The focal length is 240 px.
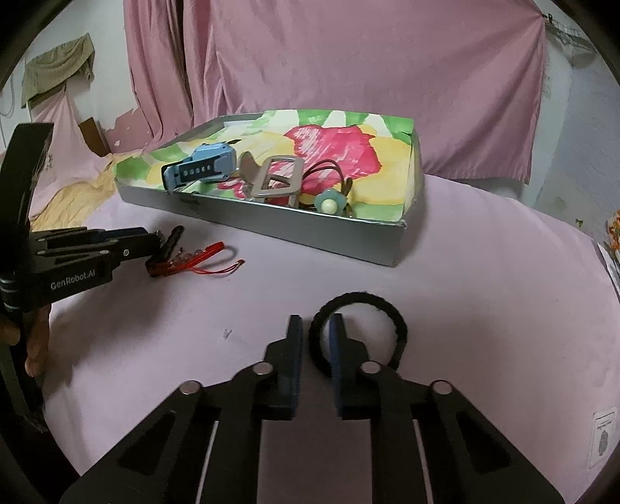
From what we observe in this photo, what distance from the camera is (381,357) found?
11.5cm

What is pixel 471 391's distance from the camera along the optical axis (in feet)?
0.309

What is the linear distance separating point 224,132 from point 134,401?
0.415m

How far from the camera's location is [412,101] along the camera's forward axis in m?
0.699

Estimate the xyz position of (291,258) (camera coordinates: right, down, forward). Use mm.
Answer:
(-14, -2, 164)

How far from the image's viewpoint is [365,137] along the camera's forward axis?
0.286 metres

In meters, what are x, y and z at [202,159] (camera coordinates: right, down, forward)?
(-0.102, -0.094, 0.190)

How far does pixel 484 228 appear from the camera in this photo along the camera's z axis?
0.592ft

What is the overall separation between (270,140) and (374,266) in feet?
0.867

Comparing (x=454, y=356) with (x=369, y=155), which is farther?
(x=369, y=155)

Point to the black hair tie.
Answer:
[387,310]

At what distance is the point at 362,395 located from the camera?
62 millimetres

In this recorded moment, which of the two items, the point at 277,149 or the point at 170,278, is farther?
the point at 277,149

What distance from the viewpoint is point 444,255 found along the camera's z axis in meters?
0.161

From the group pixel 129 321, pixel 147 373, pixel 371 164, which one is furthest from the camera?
pixel 371 164

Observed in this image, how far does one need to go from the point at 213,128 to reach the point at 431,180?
37.5 cm

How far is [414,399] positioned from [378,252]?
0.329 ft

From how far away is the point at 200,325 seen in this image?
13.0 centimetres
